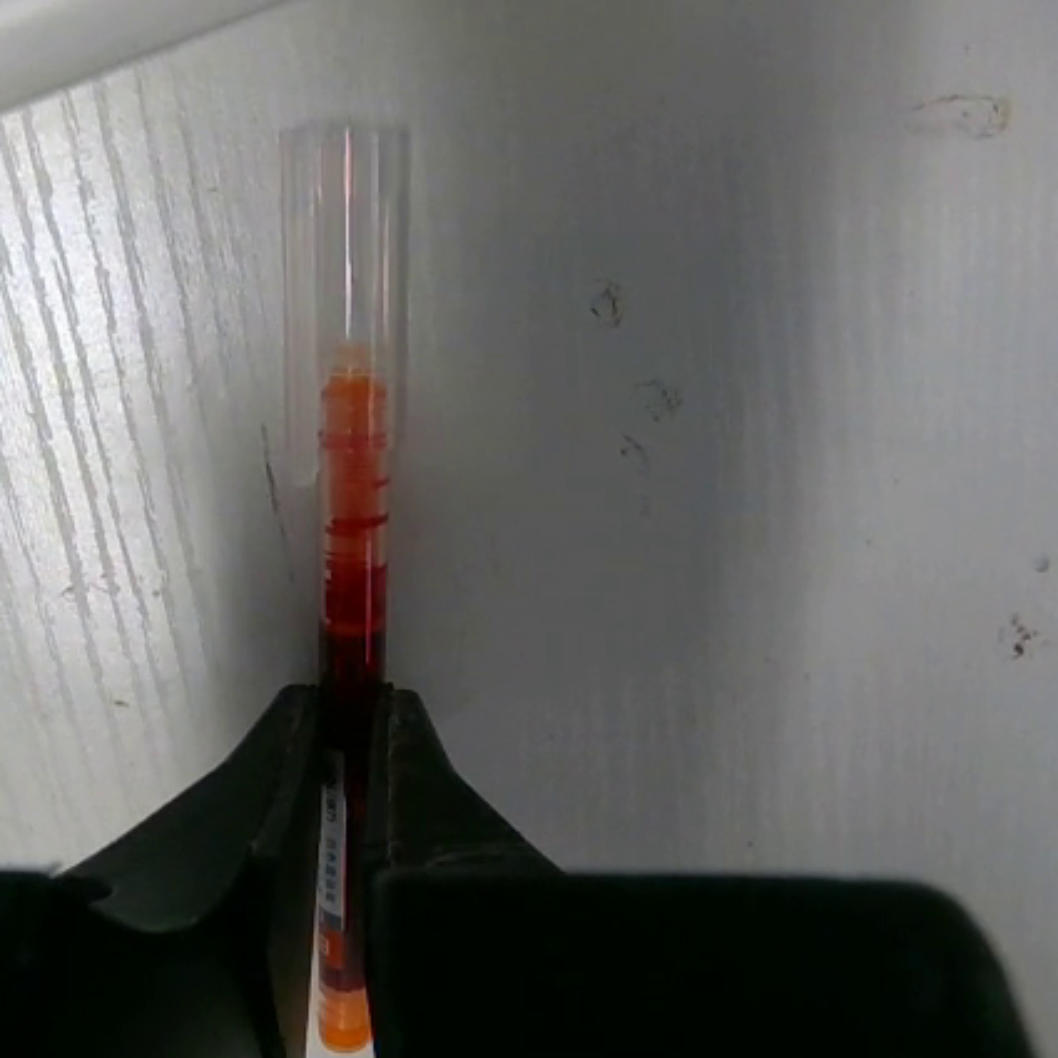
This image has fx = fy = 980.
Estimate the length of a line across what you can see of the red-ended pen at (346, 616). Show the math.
Physical size ≈ 14.4 cm
Edge pixels: (346, 125), (346, 1051)
Size in pixels = 1051 − 125 = 926 px
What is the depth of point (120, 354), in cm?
13.1
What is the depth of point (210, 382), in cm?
13.3
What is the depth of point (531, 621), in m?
0.148
